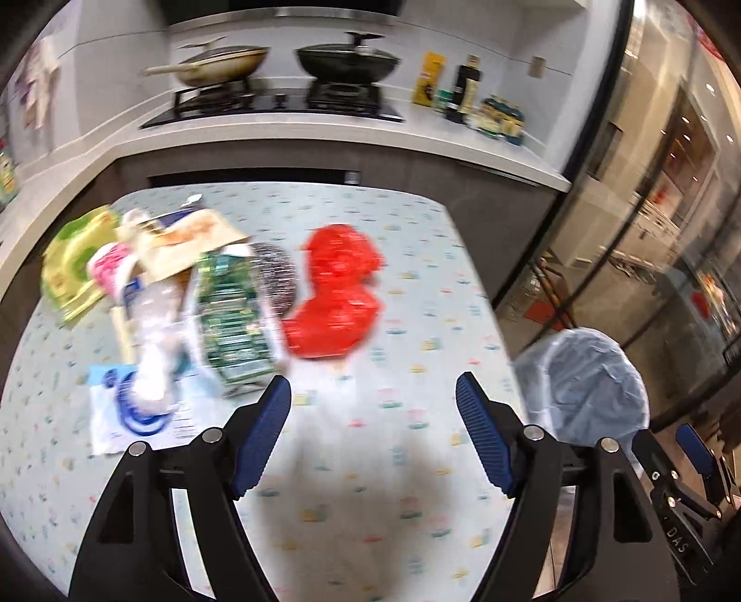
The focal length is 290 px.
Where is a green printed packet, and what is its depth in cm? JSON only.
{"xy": [232, 320], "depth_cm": 21.9}
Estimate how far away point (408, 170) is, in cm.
66.9
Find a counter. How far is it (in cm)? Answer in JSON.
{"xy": [324, 134], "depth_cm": 56.2}
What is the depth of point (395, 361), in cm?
26.7
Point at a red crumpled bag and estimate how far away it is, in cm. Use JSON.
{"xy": [338, 292], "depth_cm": 24.2}
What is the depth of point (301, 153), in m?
0.600
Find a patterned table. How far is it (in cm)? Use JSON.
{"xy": [408, 287], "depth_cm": 33.5}
